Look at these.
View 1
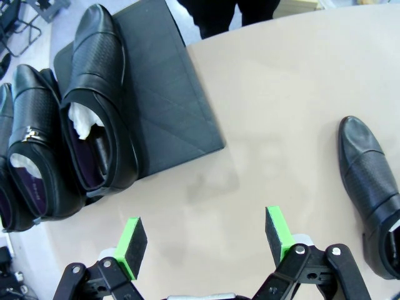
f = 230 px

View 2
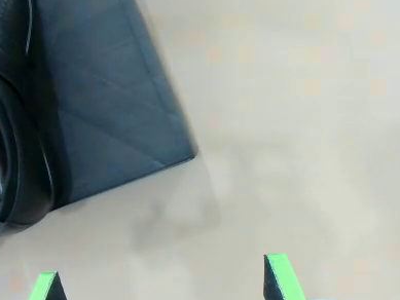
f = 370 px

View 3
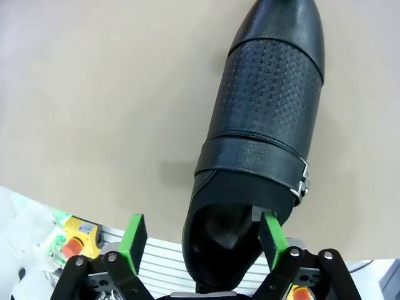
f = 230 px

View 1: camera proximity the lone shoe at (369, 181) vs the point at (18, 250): lone shoe at (369, 181)
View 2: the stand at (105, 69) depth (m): 0.296
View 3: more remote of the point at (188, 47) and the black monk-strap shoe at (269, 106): point at (188, 47)
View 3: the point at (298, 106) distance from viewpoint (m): 0.138
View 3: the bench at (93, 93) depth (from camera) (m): 0.216
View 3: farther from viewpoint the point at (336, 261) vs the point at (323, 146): point at (323, 146)
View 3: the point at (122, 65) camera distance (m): 0.203
